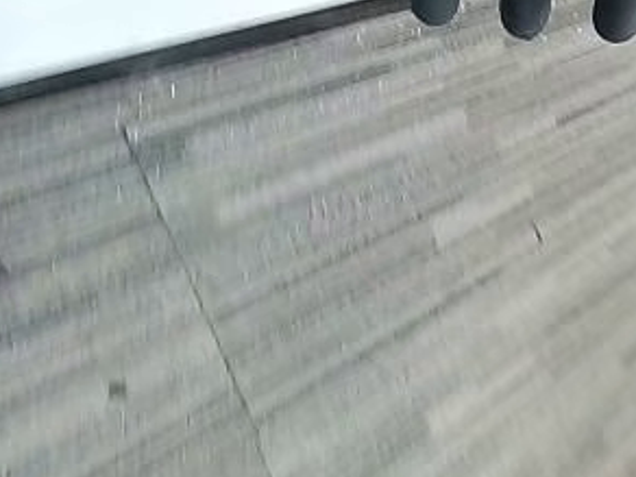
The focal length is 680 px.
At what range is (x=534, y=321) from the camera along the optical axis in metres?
0.82

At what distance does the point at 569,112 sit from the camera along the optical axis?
0.85 meters

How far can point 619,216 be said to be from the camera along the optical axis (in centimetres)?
89.7

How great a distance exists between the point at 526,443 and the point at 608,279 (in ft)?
0.83

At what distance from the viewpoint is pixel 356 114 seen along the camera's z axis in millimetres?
704

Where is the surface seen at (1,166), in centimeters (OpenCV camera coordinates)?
(-22.7, -5.6, 57.4)

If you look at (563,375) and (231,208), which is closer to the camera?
(231,208)

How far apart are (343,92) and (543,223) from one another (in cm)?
31.8

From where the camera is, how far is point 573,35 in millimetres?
853

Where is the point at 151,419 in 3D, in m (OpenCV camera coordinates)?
(-0.129, 0.147, 0.619)

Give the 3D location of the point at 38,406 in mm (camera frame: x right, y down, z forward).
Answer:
(-201, 124, 585)

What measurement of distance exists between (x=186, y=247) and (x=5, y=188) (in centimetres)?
13.7

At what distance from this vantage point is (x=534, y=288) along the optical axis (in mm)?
821

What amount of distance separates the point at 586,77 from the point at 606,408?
45.8 cm

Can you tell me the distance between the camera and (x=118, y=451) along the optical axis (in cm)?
60.9

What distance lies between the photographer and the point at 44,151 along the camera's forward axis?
0.58 m

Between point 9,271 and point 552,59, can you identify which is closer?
point 9,271

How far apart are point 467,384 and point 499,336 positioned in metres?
0.07

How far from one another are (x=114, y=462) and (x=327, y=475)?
19.4cm

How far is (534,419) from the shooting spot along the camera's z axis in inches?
32.36
